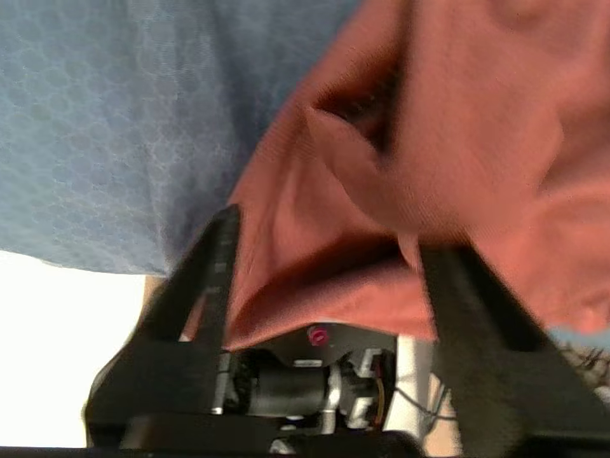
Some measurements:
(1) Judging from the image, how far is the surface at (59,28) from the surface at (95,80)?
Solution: 1.9 cm
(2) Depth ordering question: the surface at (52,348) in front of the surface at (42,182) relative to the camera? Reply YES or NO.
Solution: NO
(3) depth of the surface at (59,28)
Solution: 13.7 cm
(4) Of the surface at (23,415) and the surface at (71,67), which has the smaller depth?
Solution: the surface at (71,67)
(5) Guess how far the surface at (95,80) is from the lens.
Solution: 14.7 cm
